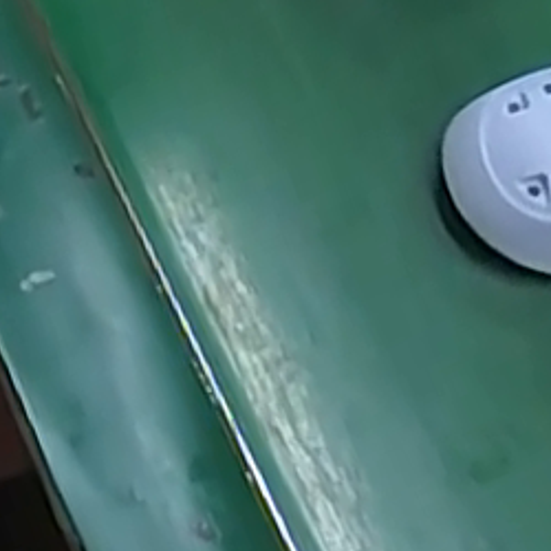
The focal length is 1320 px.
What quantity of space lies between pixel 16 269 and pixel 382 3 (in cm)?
15.5

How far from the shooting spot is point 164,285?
0.391 meters

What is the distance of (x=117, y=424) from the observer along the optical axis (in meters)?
0.370

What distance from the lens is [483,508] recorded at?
14.78 inches

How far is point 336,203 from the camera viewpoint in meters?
0.417

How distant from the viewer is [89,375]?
0.377m

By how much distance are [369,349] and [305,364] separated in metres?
0.021

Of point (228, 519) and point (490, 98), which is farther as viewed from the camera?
point (490, 98)

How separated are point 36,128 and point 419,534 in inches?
6.59

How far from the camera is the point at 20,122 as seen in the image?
0.406 m

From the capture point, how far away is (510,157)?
1.291ft

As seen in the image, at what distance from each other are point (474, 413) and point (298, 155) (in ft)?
0.326

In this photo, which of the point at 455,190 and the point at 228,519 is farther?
the point at 455,190

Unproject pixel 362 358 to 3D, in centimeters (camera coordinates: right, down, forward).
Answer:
(2.6, 2.5, 39.4)

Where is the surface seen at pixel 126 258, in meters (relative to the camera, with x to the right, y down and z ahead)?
(-0.044, -0.005, 0.392)

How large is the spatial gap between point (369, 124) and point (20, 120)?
110 mm

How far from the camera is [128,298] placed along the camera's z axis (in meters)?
0.388

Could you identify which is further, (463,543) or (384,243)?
(384,243)

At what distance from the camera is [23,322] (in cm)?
38.3

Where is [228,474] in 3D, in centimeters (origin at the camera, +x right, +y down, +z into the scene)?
(-1.3, 5.6, 36.9)

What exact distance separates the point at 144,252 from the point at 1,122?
6.2 cm
